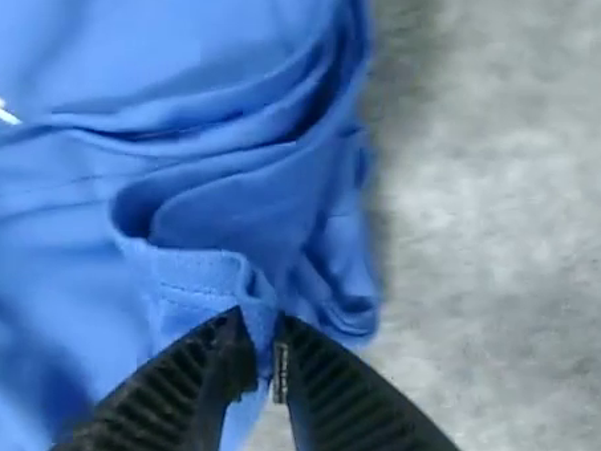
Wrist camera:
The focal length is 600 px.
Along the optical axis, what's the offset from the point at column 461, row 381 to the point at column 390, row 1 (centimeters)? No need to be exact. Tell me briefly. Just about -4 centimeters.
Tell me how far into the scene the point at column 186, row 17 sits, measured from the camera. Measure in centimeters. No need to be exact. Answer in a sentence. I'd estimate 15 centimeters.
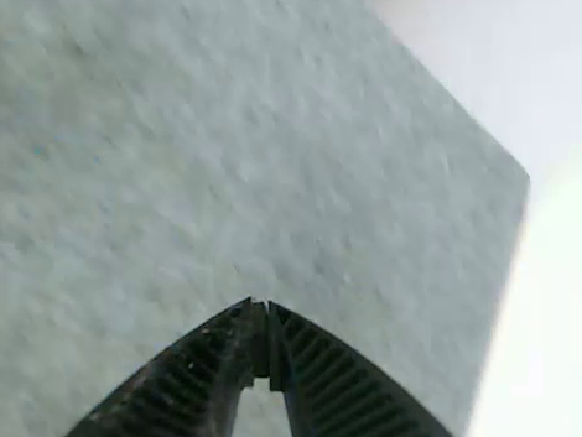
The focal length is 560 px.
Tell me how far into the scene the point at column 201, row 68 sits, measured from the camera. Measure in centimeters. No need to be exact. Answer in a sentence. I'd estimate 32 centimeters.
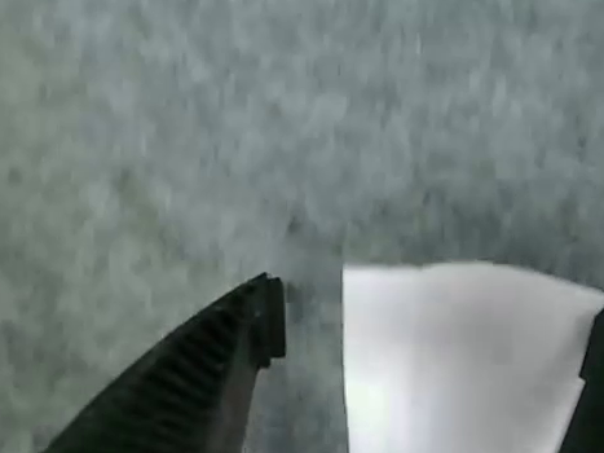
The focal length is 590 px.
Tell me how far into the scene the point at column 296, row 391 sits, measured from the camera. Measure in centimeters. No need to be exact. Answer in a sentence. I'd estimate 14 centimeters.
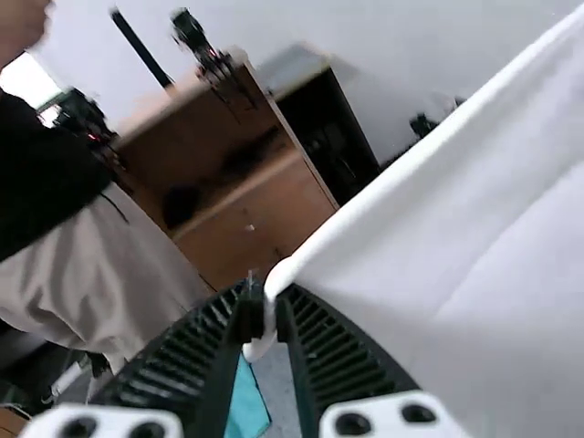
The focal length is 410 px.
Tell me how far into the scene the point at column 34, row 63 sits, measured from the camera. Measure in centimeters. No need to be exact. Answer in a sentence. I'd estimate 144 centimeters.
